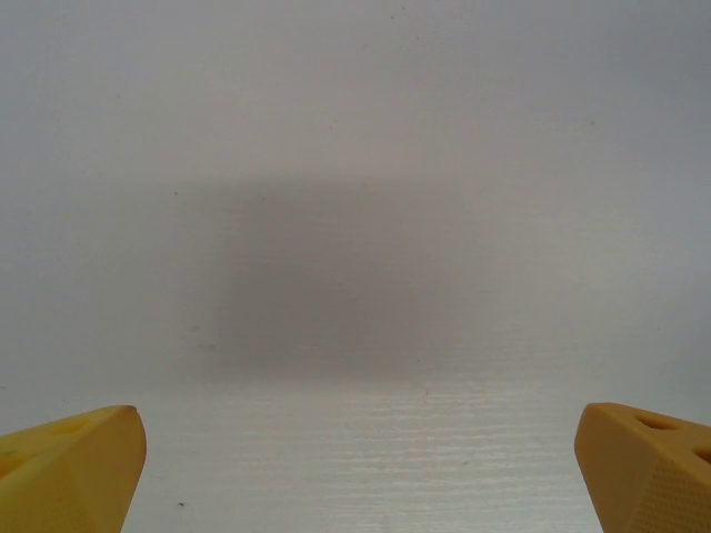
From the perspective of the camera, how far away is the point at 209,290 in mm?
190

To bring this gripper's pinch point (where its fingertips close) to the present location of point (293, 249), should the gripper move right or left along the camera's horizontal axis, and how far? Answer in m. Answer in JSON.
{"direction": "left", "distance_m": 0.028}

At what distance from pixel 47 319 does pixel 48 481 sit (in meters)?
0.145

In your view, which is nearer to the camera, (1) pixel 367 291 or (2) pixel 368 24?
(1) pixel 367 291

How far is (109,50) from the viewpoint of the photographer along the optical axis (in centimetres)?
21.2

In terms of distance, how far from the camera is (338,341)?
0.187m

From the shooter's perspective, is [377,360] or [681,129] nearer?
[377,360]

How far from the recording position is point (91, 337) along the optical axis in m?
0.183

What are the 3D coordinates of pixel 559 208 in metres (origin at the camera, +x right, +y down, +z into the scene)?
(0.098, -0.028, 0.205)

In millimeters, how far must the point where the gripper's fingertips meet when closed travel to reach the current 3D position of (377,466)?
94

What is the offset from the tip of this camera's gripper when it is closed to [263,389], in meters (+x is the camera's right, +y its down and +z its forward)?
(-0.039, 0.017, 0.088)

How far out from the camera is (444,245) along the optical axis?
19.8 centimetres

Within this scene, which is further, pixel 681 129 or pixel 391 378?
pixel 681 129

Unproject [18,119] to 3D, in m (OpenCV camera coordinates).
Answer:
(-0.157, -0.069, 0.202)

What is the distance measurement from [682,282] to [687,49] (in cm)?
12.7

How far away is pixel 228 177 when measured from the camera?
0.660 feet

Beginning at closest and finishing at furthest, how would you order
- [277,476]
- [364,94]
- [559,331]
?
[277,476], [559,331], [364,94]

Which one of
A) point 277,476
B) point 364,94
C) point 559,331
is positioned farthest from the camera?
point 364,94

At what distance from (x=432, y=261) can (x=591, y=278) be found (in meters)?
0.074

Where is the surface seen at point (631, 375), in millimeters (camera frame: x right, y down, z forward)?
(123, 48, 189)

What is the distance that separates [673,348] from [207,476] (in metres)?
0.208

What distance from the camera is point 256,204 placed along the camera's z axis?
19.9 cm

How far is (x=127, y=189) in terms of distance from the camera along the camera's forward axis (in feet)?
0.649

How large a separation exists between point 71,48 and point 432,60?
17.8 centimetres

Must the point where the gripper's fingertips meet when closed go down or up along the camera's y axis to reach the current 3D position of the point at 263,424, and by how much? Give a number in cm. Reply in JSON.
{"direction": "down", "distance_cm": 3.0}

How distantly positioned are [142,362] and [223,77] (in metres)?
0.139

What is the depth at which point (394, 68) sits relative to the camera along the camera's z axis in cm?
21.7
